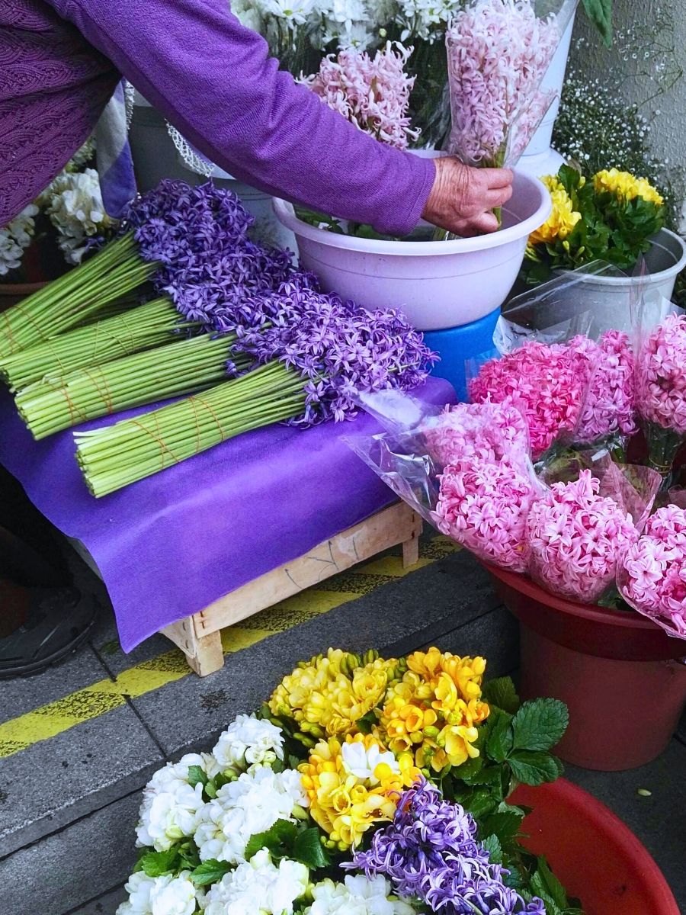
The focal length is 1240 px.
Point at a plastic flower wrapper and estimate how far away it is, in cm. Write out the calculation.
Position in the image: (456, 471)
Edges: (363, 396), (524, 526)
Size in the image = sqrt((524 - 363)^2 + (526 - 396)^2) = 207 px
Real size: about 25.4 cm
Depth = focal length * real size / size in the image = 1240 * 25.4 / 207 = 152.2 cm
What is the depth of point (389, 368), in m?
1.733
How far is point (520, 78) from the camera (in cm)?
163.6
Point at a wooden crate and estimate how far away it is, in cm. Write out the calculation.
Position in the image: (293, 581)
Edges: (178, 645), (416, 513)
Size in the image = sqrt((416 - 178)^2 + (645 - 513)^2) = 272 px
Real size: about 39.5 cm
Depth = focal length * real size / size in the image = 1240 * 39.5 / 272 = 180.1 cm
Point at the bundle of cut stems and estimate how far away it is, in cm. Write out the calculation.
Position in the image: (187, 427)
Edges: (81, 470), (302, 381)
Size in the image = sqrt((302 - 81)^2 + (470 - 381)^2) = 238 px
Real size: about 32.0 cm
Depth = focal length * real size / size in the image = 1240 * 32.0 / 238 = 166.7 cm
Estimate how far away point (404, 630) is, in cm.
182.7
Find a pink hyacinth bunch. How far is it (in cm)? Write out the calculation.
Position in the image: (577, 539)
Edges: (573, 599), (581, 470)
Size in the image = sqrt((581 - 573)^2 + (599 - 470)^2) = 129 px
Real size: about 14.9 cm
Depth = focal length * real size / size in the image = 1240 * 14.9 / 129 = 143.2 cm
